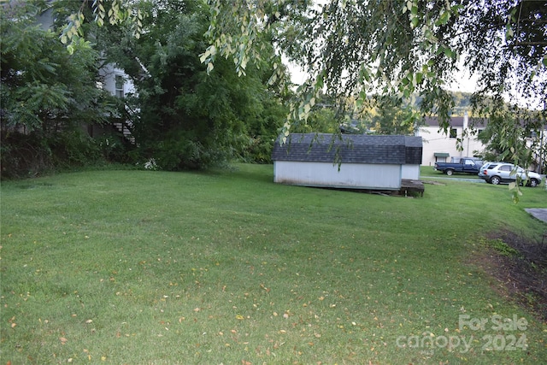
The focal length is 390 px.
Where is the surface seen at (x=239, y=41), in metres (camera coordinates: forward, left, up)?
(4.00, 0.35, 1.45)

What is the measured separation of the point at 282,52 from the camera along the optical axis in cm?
559

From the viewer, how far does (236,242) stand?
709 centimetres

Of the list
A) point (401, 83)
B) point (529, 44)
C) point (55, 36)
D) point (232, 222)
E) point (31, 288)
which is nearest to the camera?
point (401, 83)

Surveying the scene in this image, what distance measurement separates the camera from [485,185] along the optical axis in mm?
26406

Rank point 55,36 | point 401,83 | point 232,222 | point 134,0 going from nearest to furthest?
point 401,83, point 232,222, point 55,36, point 134,0

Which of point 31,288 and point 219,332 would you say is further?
point 31,288

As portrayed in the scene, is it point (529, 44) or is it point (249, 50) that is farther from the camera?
point (529, 44)

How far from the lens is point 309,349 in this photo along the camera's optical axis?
3.61m

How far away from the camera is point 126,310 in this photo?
4.11 meters

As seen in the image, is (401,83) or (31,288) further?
(31,288)

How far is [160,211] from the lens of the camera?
9.09 metres

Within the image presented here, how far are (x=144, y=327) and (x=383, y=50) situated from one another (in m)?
3.43

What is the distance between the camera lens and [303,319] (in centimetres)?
421

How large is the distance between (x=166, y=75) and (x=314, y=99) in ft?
52.8

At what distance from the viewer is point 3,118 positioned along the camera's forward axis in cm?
1206

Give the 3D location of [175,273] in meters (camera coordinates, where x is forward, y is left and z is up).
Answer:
(5.28, 1.33, -1.24)

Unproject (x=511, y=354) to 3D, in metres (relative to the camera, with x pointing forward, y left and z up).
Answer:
(3.80, -2.32, -1.68)

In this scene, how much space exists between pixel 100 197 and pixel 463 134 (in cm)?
847

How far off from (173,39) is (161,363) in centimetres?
1525

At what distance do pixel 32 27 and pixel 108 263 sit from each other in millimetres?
9188

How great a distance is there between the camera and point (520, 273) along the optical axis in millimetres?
6387

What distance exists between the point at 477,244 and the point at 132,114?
53.2 ft
